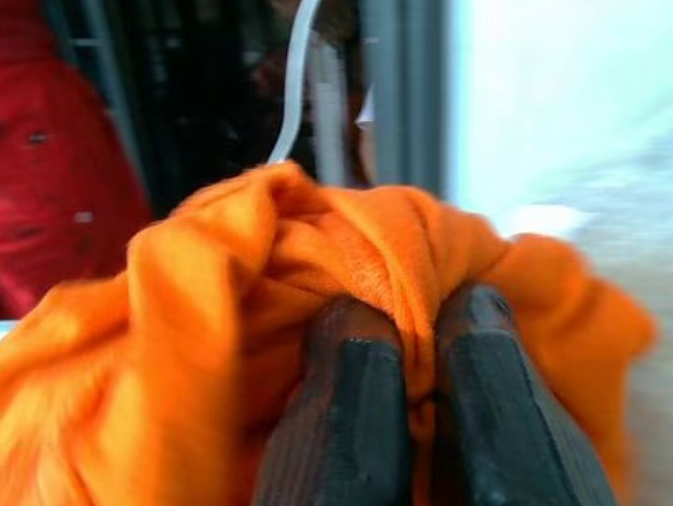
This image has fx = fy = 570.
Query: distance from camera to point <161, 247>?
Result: 9.2 centimeters
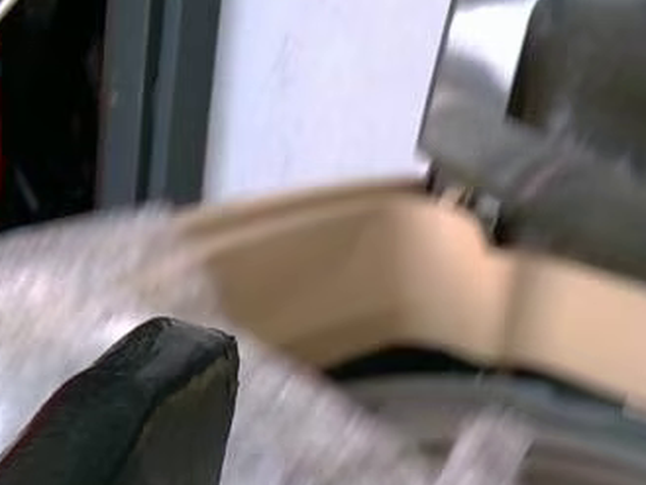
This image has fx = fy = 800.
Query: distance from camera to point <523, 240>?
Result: 44.0 centimeters
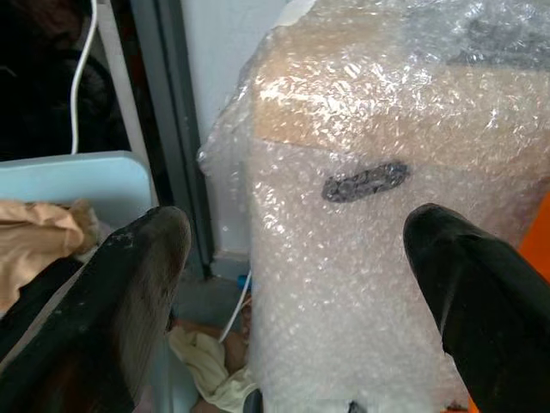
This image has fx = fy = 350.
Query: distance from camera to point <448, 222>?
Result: 8.6 centimeters
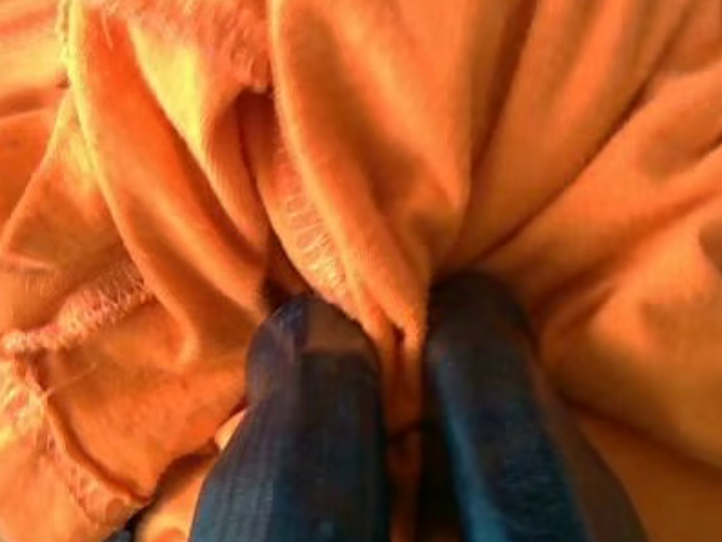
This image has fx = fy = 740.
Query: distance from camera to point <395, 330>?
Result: 8.0 centimeters
